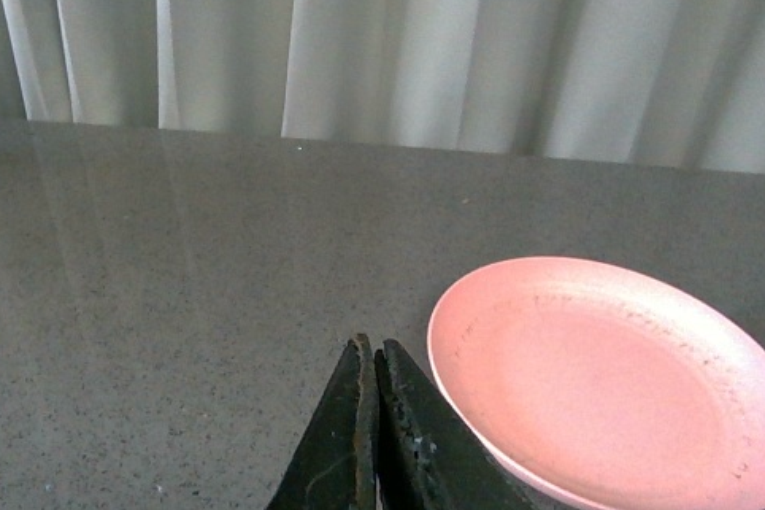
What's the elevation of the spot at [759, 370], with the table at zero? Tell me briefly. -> Measured up from the table, the spot at [759, 370] is at 0.020 m.
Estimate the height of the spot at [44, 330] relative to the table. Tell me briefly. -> The spot at [44, 330] is 0.000 m above the table.
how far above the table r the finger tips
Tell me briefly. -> The tool tip's height over the table is 0.233 m.
